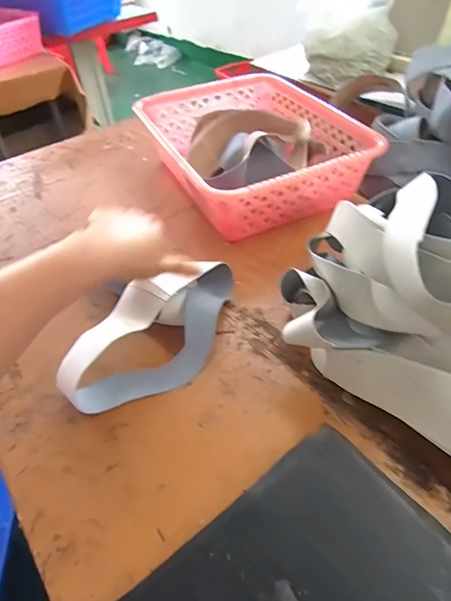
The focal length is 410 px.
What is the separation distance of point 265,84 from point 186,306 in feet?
1.98

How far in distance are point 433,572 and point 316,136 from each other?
2.307 feet

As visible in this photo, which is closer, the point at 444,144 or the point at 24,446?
the point at 24,446

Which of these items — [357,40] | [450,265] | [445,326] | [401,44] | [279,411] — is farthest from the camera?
[401,44]

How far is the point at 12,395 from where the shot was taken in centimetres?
49.2

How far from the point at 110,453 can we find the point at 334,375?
0.26 meters

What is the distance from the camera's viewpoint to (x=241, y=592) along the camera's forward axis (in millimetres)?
331

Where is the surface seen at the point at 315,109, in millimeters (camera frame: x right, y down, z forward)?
(172, -366, 776)

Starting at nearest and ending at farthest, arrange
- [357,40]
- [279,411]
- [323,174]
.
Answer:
[279,411] → [323,174] → [357,40]

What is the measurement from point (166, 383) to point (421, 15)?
40.65 inches

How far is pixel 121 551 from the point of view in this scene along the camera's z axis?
373 mm

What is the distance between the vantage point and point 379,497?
0.36 m

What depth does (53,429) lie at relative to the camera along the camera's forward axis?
18.09 inches

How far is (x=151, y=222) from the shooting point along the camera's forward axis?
0.42m

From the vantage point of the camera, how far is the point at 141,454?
0.43m

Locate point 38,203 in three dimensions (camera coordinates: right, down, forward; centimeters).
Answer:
(-36.4, -19.0, 79.0)

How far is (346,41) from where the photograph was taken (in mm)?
900

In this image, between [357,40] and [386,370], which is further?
[357,40]

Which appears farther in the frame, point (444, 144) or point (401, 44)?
point (401, 44)

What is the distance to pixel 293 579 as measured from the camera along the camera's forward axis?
33.3 centimetres

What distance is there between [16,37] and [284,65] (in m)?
0.88

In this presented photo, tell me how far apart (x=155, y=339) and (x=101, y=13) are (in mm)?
1478

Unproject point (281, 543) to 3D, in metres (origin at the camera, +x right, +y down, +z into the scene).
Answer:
(0.048, 0.209, 0.350)
